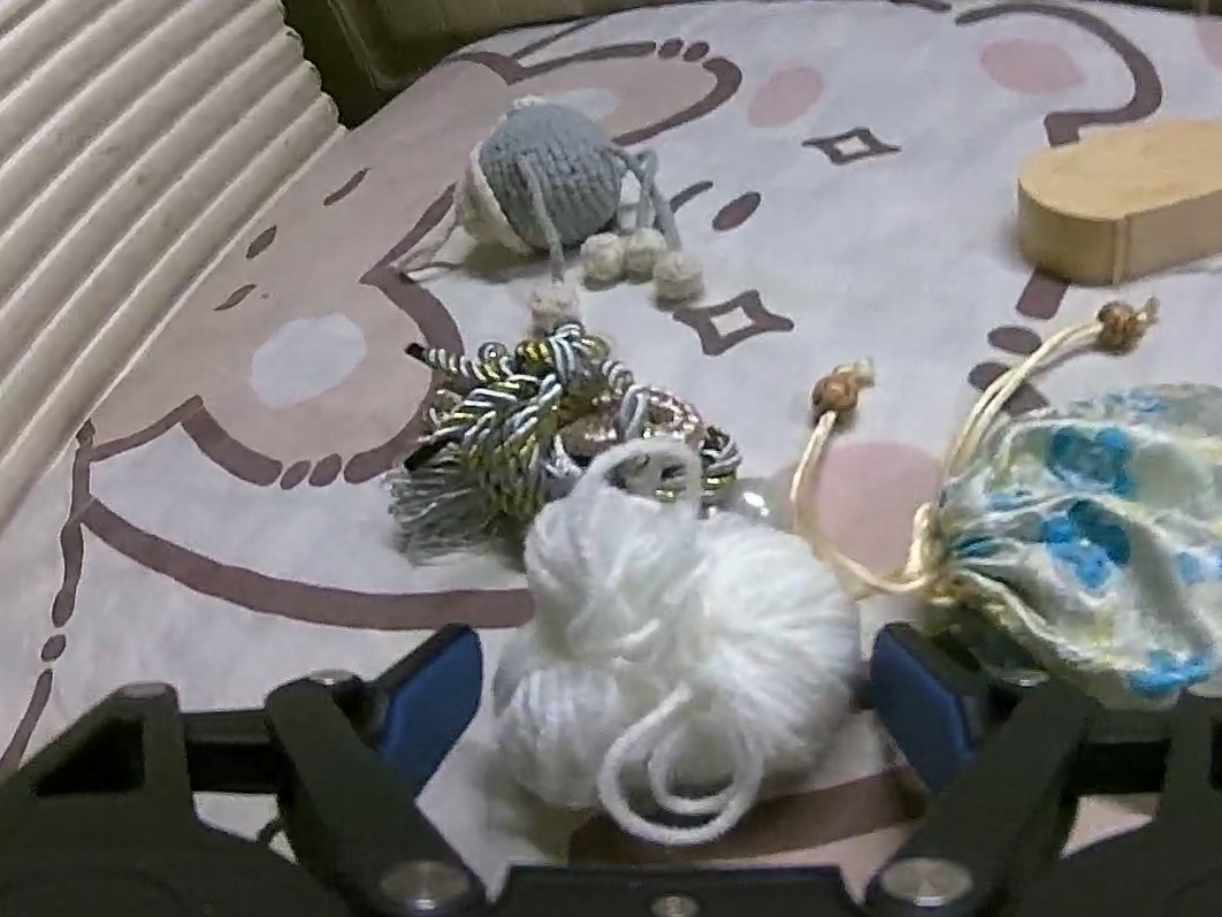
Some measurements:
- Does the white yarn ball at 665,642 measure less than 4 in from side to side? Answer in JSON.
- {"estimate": true}
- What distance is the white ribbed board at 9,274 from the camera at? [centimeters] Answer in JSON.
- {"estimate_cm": 29.9}
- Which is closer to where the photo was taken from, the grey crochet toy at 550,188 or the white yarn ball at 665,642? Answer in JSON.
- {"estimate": "white yarn ball"}
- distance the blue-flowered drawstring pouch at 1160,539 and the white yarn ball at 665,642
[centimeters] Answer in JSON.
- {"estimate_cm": 8.7}
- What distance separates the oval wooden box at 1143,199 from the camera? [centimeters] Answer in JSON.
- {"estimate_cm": 21.1}
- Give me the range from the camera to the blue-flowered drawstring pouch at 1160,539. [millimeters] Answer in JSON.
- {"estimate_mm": 132}
